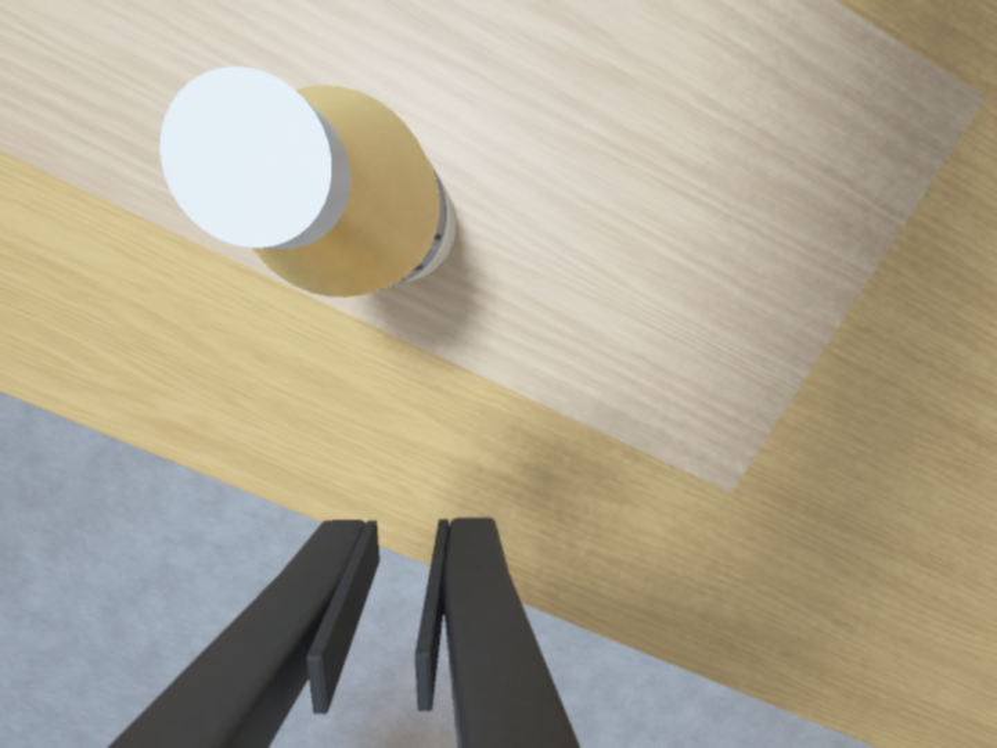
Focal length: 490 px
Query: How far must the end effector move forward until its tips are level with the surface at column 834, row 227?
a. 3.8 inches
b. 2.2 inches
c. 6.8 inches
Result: c. 6.8 inches
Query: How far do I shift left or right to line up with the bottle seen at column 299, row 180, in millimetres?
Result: Left 17 millimetres
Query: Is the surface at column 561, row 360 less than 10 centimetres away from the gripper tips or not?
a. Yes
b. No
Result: b. No
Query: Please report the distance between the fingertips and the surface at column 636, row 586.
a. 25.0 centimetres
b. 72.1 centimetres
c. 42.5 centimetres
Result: a. 25.0 centimetres
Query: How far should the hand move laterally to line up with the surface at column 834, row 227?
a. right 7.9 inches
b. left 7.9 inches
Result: a. right 7.9 inches
